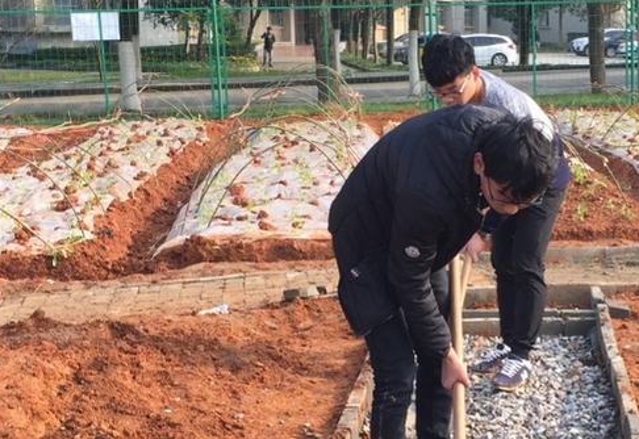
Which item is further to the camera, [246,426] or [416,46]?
[416,46]

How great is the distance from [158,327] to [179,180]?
6.17m

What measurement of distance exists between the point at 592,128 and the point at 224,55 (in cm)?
814

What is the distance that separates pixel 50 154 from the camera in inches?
520

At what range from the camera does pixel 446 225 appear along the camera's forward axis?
12.5ft

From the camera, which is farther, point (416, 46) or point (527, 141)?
point (416, 46)

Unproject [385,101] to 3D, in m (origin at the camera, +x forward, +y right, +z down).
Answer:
(22.35, 1.19, -2.07)

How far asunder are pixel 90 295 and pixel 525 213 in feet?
12.1

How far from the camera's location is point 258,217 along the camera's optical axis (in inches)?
380

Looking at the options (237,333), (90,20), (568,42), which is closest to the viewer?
(237,333)

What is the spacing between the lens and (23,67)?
2480 centimetres

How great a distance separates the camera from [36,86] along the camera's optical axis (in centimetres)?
2425

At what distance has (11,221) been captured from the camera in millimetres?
10256

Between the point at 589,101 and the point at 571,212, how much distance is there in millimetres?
11699

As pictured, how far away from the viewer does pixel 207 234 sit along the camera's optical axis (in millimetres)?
9264

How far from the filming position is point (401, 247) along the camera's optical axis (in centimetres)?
386

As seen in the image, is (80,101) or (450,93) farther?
(80,101)

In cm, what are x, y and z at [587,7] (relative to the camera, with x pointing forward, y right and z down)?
(2358, 505, -402)

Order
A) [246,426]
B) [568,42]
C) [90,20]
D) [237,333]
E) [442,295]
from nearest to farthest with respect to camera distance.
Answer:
[442,295]
[246,426]
[237,333]
[90,20]
[568,42]

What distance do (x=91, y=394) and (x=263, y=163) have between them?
20.6ft

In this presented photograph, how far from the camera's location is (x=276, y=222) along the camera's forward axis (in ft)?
31.7

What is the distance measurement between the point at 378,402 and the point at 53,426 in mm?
1830

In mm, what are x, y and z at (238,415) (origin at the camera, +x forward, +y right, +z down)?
(5665, -359, 883)
